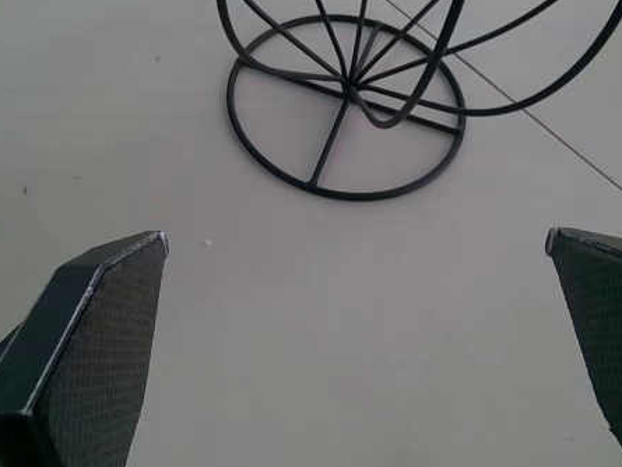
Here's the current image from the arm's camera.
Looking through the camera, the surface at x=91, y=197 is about 228 mm away.
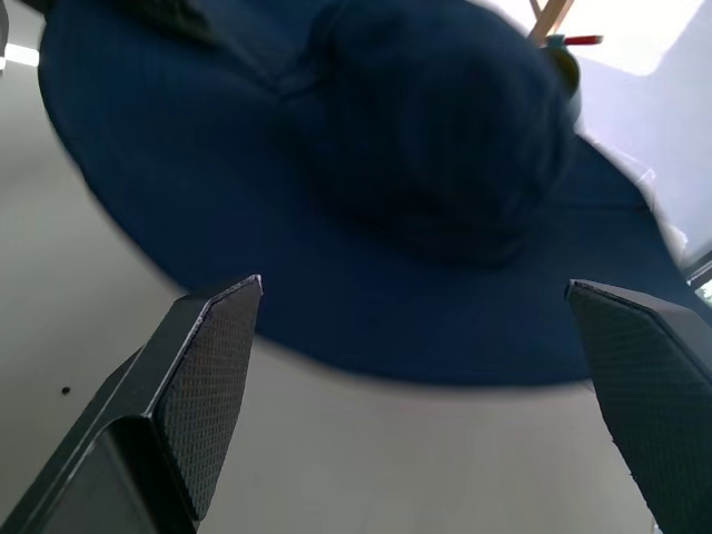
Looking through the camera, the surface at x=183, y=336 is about 70 mm away.
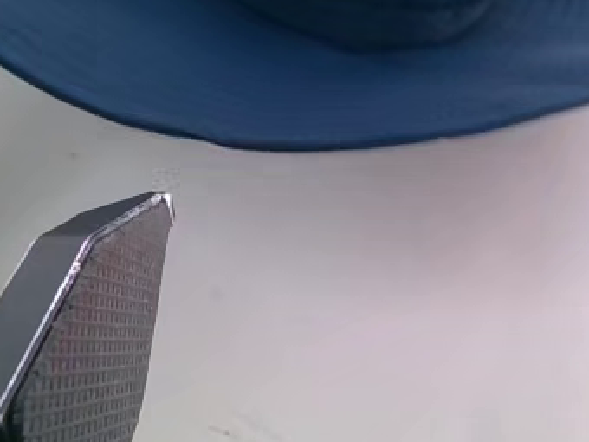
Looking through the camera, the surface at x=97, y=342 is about 74 mm away.
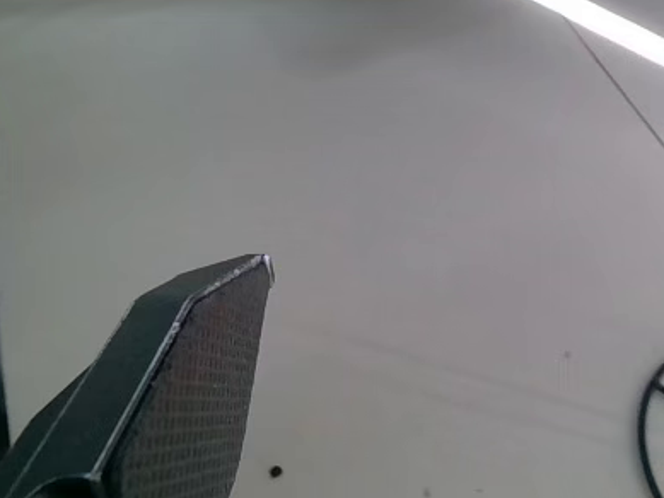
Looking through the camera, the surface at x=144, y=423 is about 66 mm away.
